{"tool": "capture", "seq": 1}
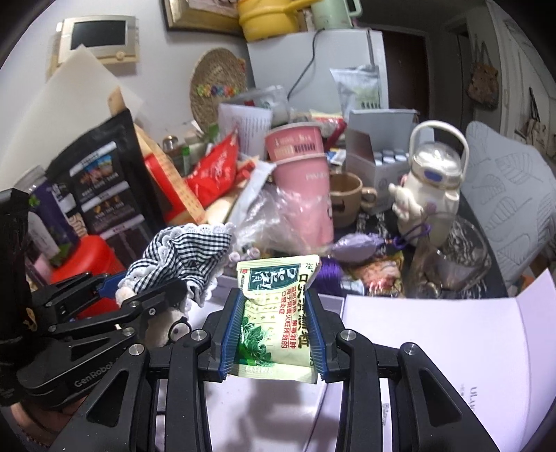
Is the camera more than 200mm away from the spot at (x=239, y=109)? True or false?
true
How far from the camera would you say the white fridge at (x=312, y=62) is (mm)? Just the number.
563
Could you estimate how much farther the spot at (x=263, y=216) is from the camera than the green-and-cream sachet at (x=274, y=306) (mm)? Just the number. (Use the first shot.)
102
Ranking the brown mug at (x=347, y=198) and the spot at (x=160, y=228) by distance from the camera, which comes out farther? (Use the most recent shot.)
brown mug at (x=347, y=198)
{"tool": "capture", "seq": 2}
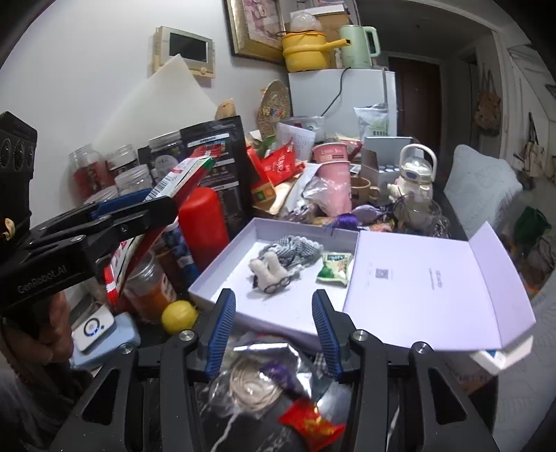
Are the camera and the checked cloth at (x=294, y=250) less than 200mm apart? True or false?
false
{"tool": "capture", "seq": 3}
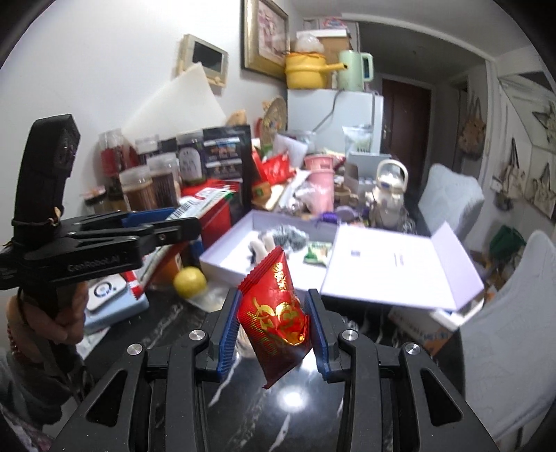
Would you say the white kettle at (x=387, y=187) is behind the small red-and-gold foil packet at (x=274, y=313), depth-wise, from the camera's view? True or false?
true
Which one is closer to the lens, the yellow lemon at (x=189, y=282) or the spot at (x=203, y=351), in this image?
spot at (x=203, y=351)
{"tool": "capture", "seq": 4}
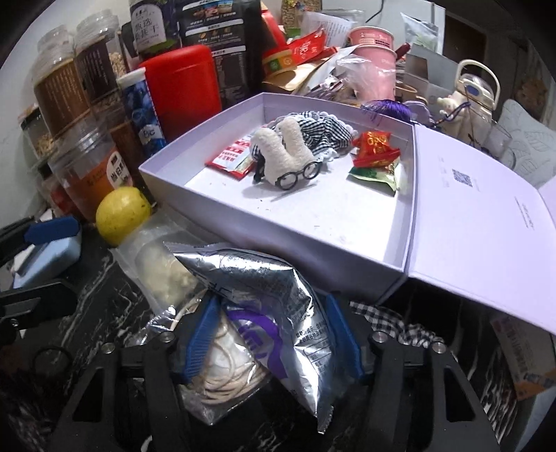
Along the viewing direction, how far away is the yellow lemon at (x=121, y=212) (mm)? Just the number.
147
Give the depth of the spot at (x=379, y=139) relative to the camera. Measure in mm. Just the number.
189
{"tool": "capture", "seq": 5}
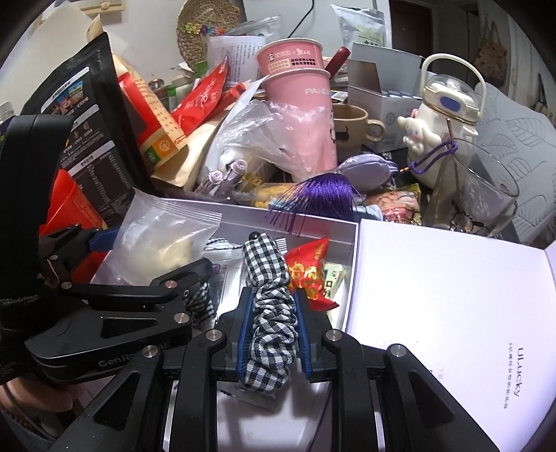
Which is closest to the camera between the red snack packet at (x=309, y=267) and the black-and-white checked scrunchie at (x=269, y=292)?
black-and-white checked scrunchie
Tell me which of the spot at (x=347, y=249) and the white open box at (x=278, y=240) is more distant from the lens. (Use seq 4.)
white open box at (x=278, y=240)
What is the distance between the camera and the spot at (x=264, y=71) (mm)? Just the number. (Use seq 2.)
780
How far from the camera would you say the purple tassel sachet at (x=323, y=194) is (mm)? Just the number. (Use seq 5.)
159
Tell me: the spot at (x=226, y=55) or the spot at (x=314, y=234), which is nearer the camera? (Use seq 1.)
spot at (x=314, y=234)
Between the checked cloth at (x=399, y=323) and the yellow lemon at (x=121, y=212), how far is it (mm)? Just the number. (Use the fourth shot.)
219
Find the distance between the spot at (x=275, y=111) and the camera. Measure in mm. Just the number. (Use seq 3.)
711
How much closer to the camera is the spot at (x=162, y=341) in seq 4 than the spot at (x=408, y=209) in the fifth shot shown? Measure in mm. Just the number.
106
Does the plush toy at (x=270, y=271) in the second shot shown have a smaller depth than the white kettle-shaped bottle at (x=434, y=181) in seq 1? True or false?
false
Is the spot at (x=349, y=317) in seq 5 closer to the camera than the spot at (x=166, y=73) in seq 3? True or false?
true
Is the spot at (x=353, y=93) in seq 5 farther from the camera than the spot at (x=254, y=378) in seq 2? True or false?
true
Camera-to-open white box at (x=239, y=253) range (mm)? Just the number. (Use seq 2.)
419
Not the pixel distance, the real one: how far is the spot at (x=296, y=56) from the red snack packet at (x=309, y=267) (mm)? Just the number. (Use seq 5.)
219
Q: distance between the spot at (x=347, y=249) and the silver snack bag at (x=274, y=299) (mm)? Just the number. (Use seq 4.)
42
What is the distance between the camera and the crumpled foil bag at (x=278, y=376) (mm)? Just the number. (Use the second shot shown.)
209
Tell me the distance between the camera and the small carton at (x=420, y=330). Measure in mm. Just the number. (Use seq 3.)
255
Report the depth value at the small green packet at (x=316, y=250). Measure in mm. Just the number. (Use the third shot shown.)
470
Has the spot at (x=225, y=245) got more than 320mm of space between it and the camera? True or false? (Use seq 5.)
false
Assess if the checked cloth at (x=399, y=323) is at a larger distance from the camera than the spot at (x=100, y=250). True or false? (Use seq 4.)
false
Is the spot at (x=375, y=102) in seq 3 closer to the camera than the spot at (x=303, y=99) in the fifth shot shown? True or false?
false
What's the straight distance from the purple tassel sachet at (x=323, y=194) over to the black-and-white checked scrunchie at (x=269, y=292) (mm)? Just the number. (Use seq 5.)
88
